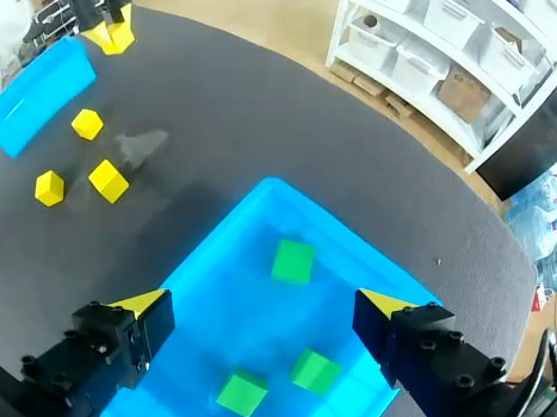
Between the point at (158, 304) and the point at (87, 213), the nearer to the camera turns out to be the point at (158, 304).
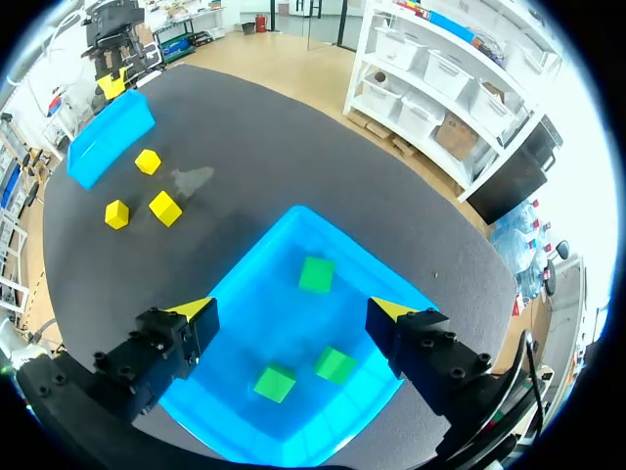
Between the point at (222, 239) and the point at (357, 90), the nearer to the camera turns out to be the point at (222, 239).
